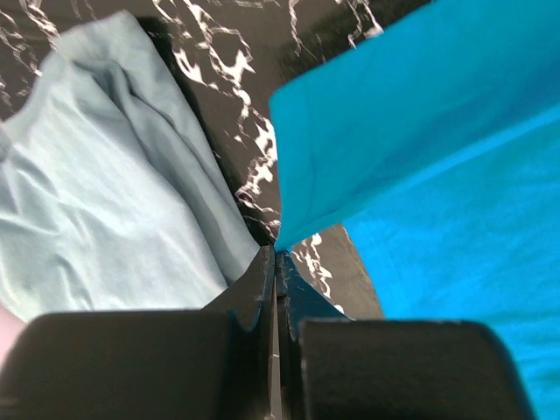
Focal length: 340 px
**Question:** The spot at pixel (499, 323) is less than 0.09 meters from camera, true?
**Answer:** no

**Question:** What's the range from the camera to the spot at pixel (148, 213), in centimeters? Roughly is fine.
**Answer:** 26 centimeters

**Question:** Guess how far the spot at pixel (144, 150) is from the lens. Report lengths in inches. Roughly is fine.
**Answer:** 9 inches

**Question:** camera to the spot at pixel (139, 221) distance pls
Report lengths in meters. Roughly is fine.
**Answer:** 0.27 meters

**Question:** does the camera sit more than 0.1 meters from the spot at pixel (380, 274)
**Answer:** yes

